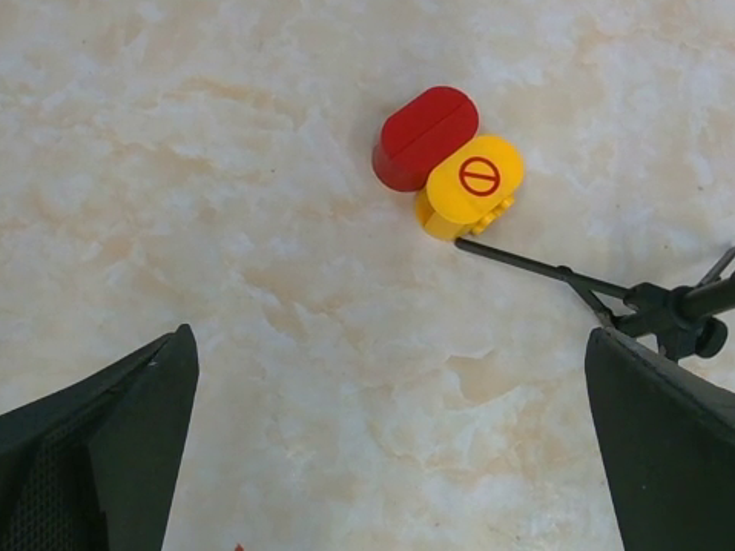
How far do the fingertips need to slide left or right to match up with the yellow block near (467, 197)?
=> The off-center distance of the yellow block near (467, 197) from the gripper centerline is 1.7 inches to the right.
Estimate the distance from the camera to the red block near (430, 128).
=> In this image, the depth of the red block near (430, 128) is roughly 14.8 inches.
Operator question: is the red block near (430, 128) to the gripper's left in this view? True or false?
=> false
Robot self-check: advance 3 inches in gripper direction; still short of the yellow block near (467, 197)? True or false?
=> true
